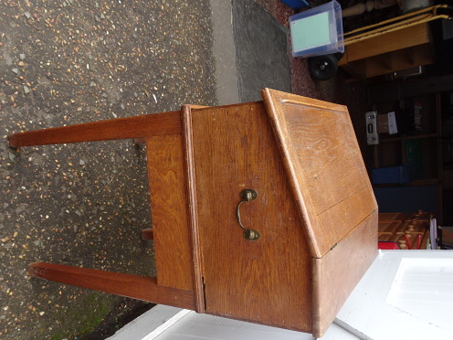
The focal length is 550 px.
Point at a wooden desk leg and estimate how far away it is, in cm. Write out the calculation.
Pixel: (103, 131)
Edge pixels: (10, 140), (180, 122)
Apparent size = √((180 - 10)² + (140 - 122)²) = 171 px
Real size ≈ 41.4 cm
Depth = focal length × real size / apparent size = 550 × 41.4 / 171 = 133.2 cm
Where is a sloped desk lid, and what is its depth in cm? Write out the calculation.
Pixel: (321, 165)
Edge pixels: (297, 96), (344, 235)
Apparent size = √((344 - 297)² + (235 - 96)²) = 147 px
Real size ≈ 33.2 cm
Depth = focal length × real size / apparent size = 550 × 33.2 / 147 = 124.2 cm
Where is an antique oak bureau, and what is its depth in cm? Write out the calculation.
Pixel: (242, 210)
Edge pixels: (9, 144), (376, 227)
Apparent size = √((376 - 9)² + (227 - 144)²) = 376 px
Real size ≈ 81.5 cm
Depth = focal length × real size / apparent size = 550 × 81.5 / 376 = 119.2 cm
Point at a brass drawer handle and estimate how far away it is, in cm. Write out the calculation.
Pixel: (247, 198)
Edge pixels: (245, 189), (250, 240)
Apparent size = √((250 - 245)² + (240 - 189)²) = 51 px
Real size ≈ 10.6 cm
Depth = focal length × real size / apparent size = 550 × 10.6 / 51 = 114.3 cm
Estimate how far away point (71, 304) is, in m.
1.837
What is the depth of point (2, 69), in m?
1.607
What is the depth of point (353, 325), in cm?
158.0
